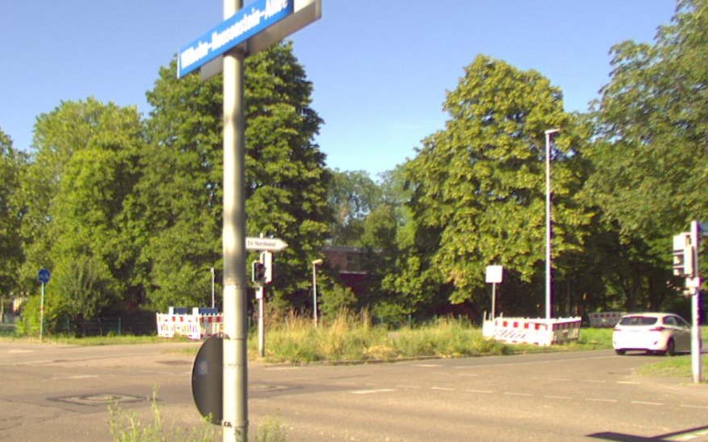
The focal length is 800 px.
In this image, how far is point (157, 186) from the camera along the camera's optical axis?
47102 mm

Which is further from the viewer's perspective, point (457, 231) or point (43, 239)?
point (43, 239)

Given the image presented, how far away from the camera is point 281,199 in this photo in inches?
1732

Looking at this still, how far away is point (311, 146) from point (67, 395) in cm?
3353

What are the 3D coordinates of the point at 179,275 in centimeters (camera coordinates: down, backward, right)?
(277, -4234, -932)

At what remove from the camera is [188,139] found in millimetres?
44489

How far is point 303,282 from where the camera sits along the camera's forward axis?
47.2m

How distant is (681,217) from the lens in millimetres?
25491

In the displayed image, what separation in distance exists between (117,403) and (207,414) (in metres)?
1.99

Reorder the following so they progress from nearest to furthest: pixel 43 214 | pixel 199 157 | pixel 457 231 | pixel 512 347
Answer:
pixel 512 347 < pixel 199 157 < pixel 457 231 < pixel 43 214

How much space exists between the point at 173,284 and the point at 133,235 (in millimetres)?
9271

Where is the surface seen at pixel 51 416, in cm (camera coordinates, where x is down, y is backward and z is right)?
(265, -1055, -420)

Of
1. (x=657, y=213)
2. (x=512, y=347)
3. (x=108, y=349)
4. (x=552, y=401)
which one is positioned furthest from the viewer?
(x=512, y=347)

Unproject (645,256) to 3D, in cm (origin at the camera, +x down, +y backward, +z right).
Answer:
(281, -6557, 2126)

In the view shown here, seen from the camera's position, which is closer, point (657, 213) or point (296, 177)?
point (657, 213)

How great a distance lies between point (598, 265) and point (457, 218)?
10.6 metres

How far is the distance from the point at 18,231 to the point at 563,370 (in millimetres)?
58924

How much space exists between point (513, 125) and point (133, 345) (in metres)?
37.2

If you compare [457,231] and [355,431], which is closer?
[355,431]

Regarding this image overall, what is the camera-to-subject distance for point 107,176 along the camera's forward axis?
147 feet

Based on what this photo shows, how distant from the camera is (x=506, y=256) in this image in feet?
174

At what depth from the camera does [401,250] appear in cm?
5040

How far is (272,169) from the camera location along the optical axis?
4426 centimetres
